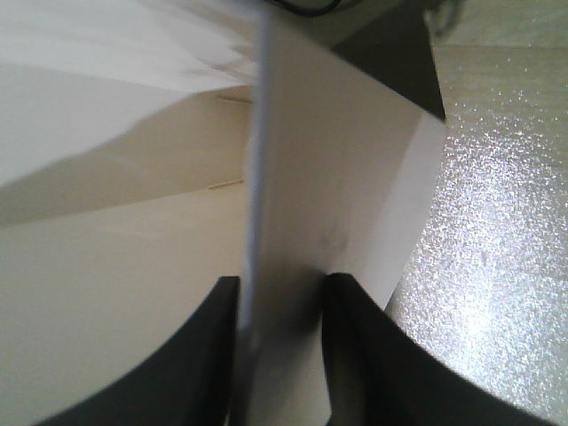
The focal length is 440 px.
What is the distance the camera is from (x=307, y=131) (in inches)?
3.78

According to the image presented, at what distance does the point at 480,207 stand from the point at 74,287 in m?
0.47

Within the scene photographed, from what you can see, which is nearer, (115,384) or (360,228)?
(115,384)

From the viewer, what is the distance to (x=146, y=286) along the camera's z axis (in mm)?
320

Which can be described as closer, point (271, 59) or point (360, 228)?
point (271, 59)

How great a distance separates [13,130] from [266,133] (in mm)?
334

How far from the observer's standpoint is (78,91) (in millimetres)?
362

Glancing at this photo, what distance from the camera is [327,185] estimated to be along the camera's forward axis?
4.42 inches

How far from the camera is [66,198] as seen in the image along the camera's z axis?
0.39m

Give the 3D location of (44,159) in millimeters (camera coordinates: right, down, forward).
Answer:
(-201, -34, 369)

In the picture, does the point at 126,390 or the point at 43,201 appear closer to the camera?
the point at 126,390

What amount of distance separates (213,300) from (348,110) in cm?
5.8

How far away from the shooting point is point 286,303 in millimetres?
104

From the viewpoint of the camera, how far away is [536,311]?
0.55m

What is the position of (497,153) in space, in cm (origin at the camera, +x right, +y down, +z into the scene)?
(25.7, -5.6, 54.4)

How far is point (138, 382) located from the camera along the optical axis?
70mm

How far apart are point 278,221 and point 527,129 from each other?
0.54 m

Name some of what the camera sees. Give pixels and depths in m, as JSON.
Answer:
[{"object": "bin wall", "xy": [337, 177], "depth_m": 0.118}]
